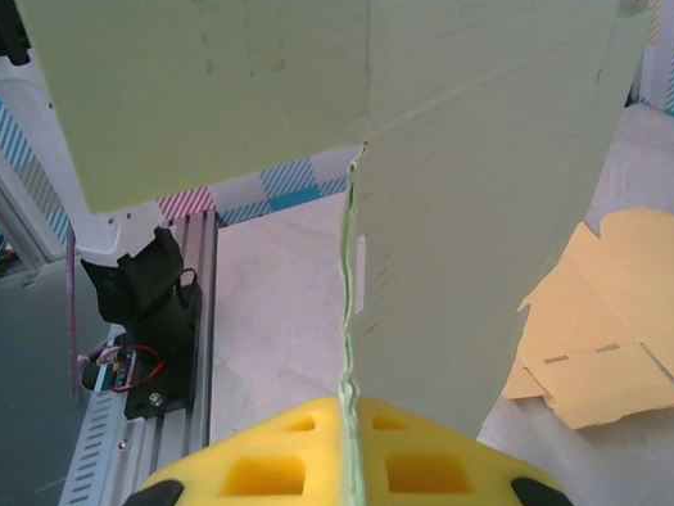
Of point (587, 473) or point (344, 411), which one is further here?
point (587, 473)

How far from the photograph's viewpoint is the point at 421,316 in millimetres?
144

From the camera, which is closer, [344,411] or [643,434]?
[344,411]

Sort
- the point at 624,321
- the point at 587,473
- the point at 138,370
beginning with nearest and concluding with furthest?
the point at 587,473 → the point at 624,321 → the point at 138,370

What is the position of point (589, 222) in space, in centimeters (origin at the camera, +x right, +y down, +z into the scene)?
(29.6, -3.5, 58.7)

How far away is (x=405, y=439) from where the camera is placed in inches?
2.92

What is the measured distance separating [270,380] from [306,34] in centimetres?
46.2

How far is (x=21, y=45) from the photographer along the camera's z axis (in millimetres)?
342

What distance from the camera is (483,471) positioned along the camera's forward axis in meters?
0.065

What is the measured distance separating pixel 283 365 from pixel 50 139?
29.4 cm

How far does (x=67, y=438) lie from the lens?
0.503 metres

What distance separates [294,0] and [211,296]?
1.954 feet

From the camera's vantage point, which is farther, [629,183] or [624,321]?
[629,183]

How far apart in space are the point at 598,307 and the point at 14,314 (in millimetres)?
748

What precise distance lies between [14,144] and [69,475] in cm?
48.0

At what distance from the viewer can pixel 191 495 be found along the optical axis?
0.201 ft

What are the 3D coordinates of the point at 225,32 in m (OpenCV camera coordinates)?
(-0.015, -0.030, 0.067)

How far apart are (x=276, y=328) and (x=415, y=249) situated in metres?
0.456

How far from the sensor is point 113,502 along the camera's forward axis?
43.4 cm

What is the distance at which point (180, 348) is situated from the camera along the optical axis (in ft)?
1.826

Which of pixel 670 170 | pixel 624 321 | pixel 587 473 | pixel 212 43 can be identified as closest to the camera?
pixel 212 43

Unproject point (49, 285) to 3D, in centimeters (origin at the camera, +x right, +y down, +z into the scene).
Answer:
(-43.4, 4.9, 75.8)

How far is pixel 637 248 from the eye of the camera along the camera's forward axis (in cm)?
53.3
